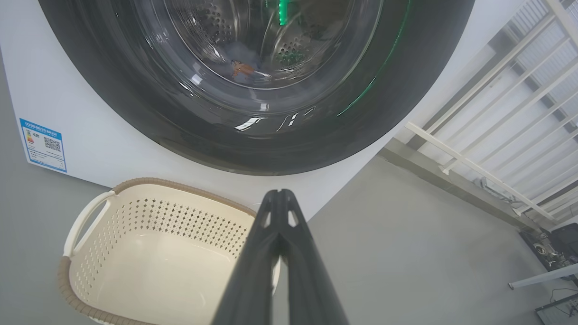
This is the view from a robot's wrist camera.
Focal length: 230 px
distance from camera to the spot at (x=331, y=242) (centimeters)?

about 67.9 centimeters

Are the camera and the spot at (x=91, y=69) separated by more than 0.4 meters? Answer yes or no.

no

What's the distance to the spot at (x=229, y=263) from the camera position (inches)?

about 19.1 inches

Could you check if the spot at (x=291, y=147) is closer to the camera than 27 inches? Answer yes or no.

yes

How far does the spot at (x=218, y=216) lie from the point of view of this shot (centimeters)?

about 44.8 centimeters

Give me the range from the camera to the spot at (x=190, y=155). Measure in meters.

about 0.353 meters

